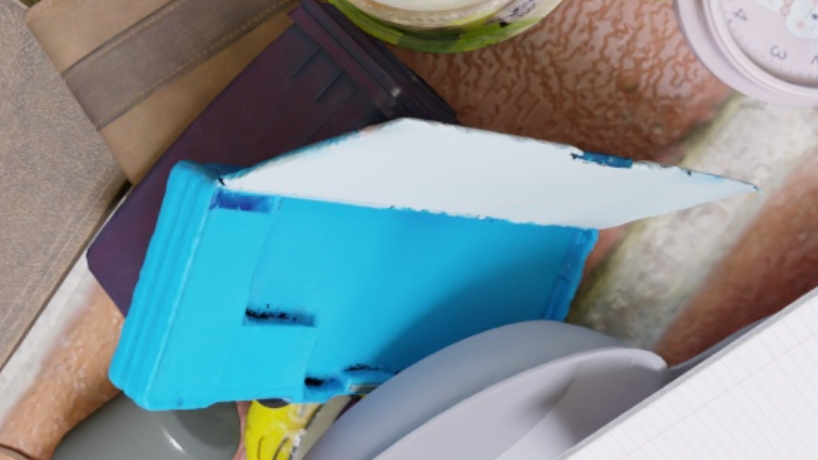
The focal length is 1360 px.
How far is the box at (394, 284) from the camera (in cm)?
55.2
